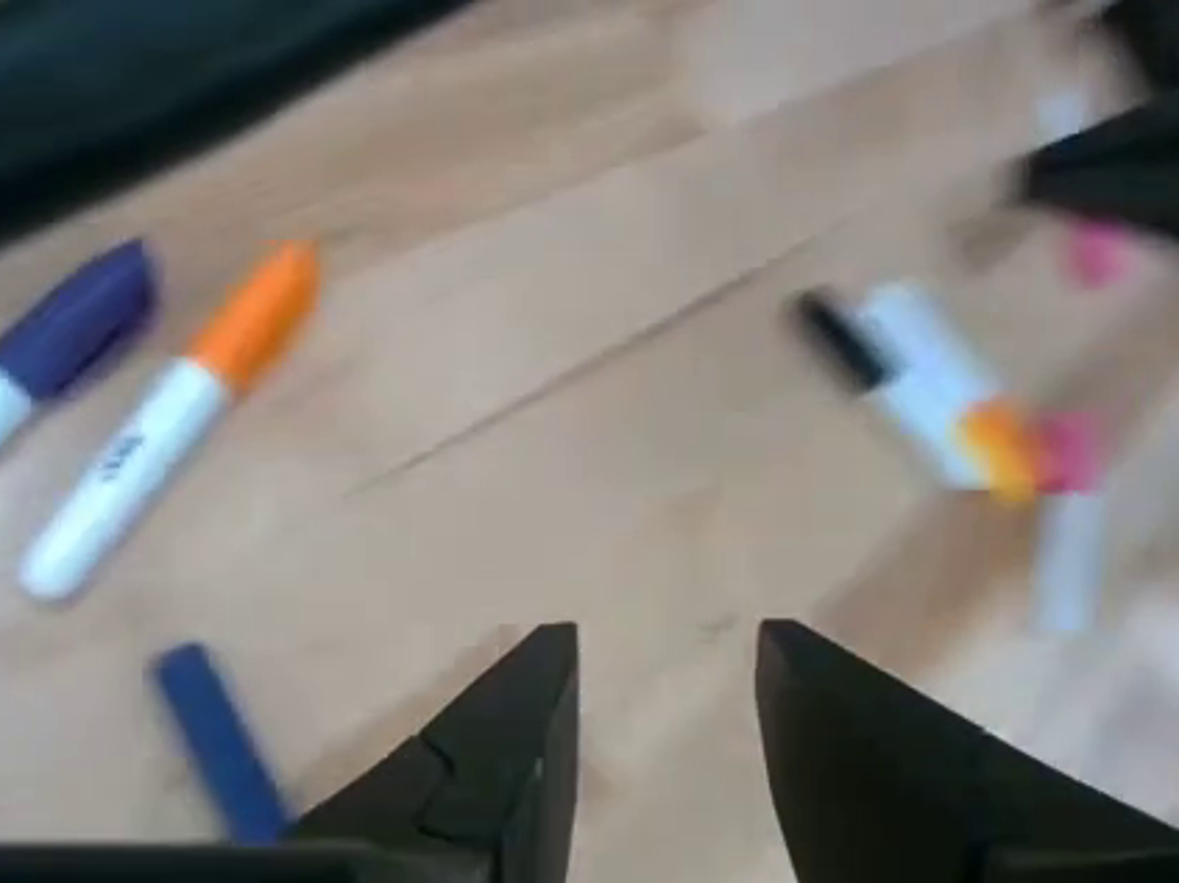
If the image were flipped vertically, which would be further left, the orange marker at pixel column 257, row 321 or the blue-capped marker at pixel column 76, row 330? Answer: the blue-capped marker
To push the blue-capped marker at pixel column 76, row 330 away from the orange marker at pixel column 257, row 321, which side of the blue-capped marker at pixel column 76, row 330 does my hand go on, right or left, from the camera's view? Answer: right
